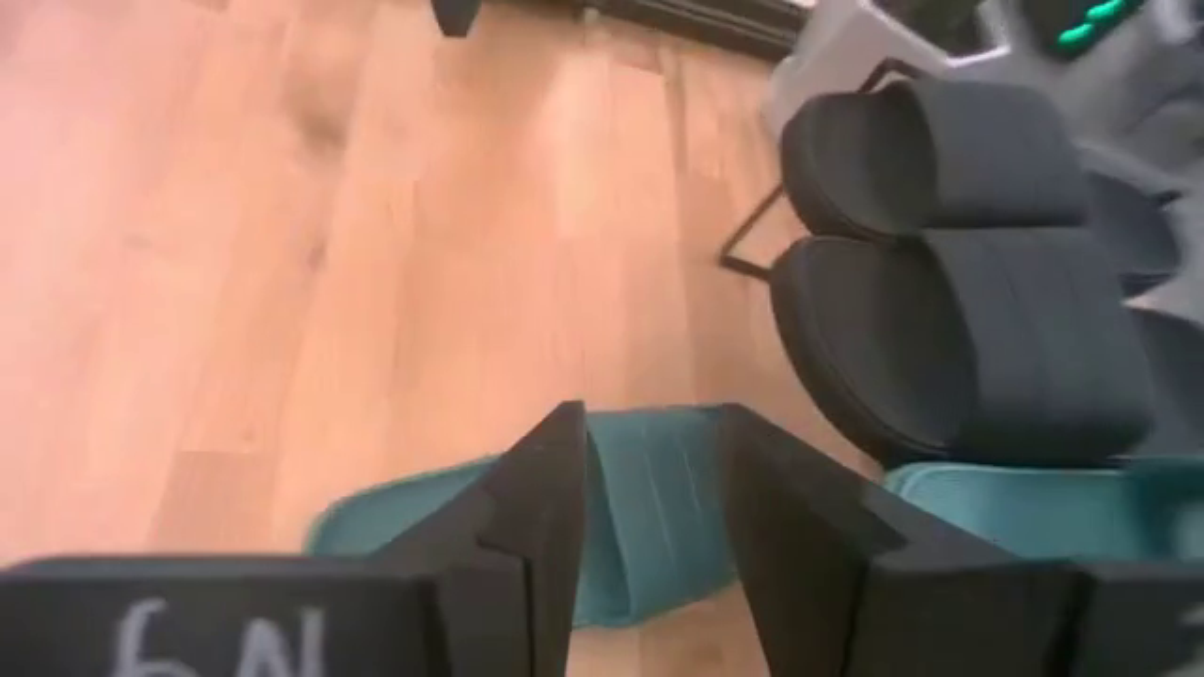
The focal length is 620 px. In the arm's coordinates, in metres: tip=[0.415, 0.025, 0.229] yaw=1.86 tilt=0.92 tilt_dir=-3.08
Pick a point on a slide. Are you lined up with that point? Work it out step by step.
Slide: at (640, 508)
Where the gripper would land if it went straight down: (490, 601)
Offset right in the picture ≈ 0.059 m
Offset up in the picture ≈ 0.036 m
Picture right, in the arm's axes = (cos(yaw), sin(yaw)) = (cos(1.86), sin(1.86)) = (-0.285, 0.958)
Picture up, in the arm's axes = (-sin(yaw), cos(yaw)) = (-0.958, -0.285)
Move = offset right * picture right + offset up * picture up = 0.059 * (-0.285, 0.958) + 0.036 * (-0.958, -0.285) = (-0.051, 0.046) m
Goal = tip + move = (0.415, 0.025) + (-0.051, 0.046) = (0.364, 0.071) m
Distance to move = sqrt((-0.051)^2 + 0.046^2) = 0.069 m
Lined up (within 0.02 m)? 0.069 >= 0.02, so no
